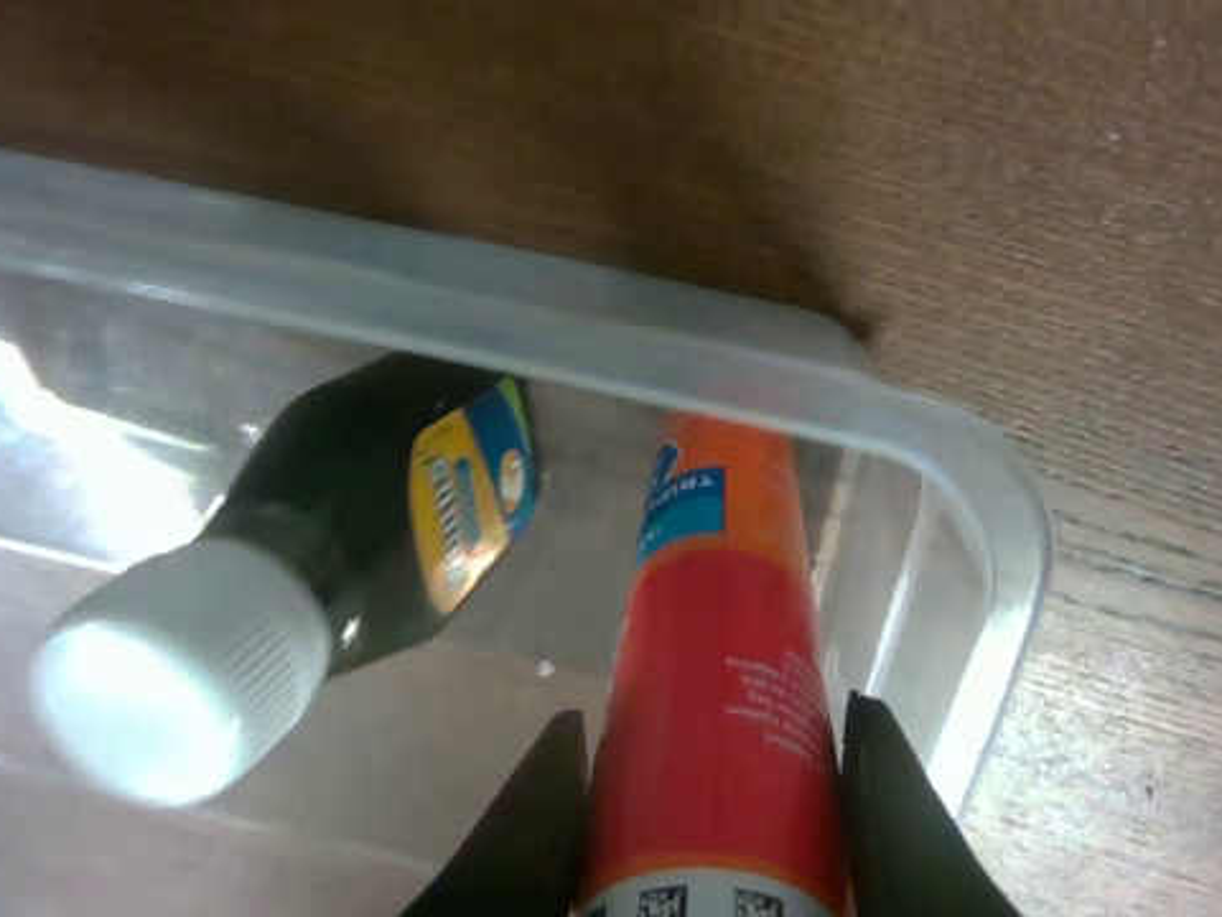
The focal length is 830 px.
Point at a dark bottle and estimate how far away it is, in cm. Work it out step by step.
Position in the image: (380, 497)
Endpoints: (225, 496), (376, 658)
Span in the image = sqrt((376 - 225)**2 + (658 - 496)**2) = 221 px
Real span ~ 3.5 cm
Depth = focal length * real span / span in the image = 830 * 3.5 / 221 = 13.1 cm
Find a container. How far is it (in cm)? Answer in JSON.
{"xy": [108, 314], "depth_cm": 21.5}
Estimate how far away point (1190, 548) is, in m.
0.198
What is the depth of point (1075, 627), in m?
0.210
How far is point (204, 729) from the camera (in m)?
0.102
